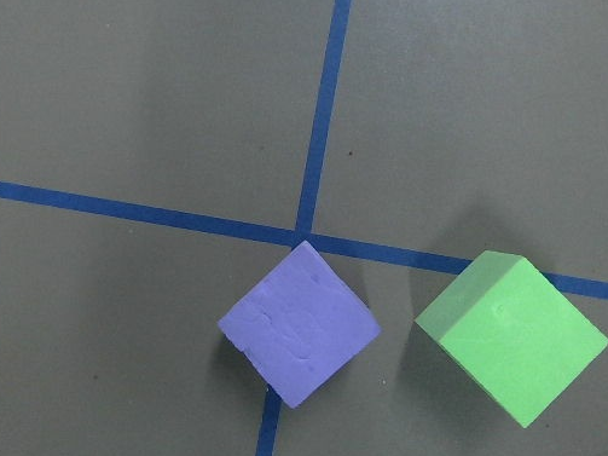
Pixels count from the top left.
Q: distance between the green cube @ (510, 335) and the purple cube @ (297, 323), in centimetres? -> 10.5cm.
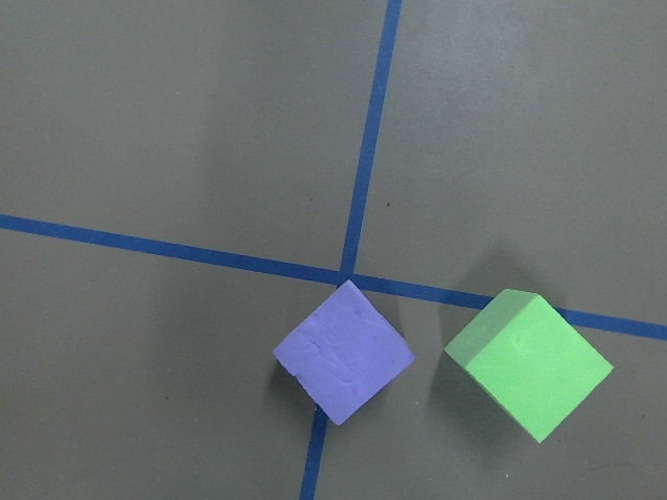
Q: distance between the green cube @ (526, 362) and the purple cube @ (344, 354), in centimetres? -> 10.3cm.
